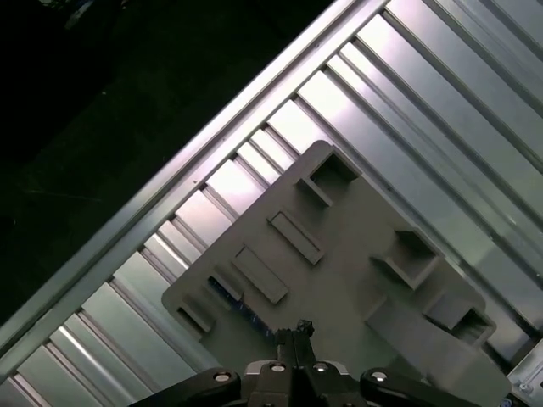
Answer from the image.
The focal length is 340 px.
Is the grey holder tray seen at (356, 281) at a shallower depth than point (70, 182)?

Yes

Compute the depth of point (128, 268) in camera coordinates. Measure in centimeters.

Roughly 30.3 cm.

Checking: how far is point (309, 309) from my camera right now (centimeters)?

29.7 cm or so.

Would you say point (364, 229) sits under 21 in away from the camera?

Yes

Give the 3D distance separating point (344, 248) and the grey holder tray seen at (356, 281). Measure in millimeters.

About 31 mm apart.

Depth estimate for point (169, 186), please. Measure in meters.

That's 0.307 m.

